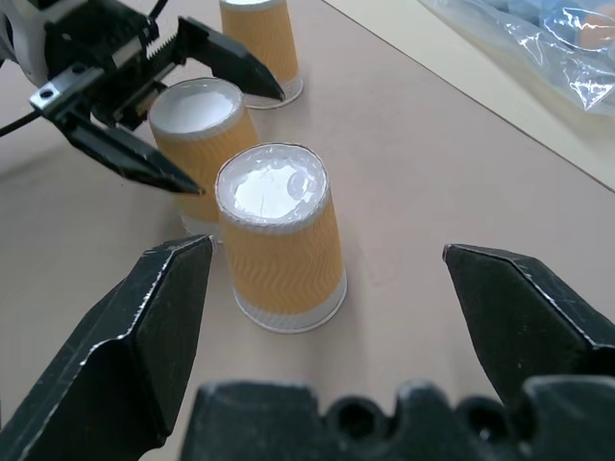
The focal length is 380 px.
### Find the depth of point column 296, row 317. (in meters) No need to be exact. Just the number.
0.21

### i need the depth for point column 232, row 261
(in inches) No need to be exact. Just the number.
8

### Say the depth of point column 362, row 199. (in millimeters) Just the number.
282

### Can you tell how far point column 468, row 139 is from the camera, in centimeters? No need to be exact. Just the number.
32

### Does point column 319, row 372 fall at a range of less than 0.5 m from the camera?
Yes

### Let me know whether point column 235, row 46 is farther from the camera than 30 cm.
No

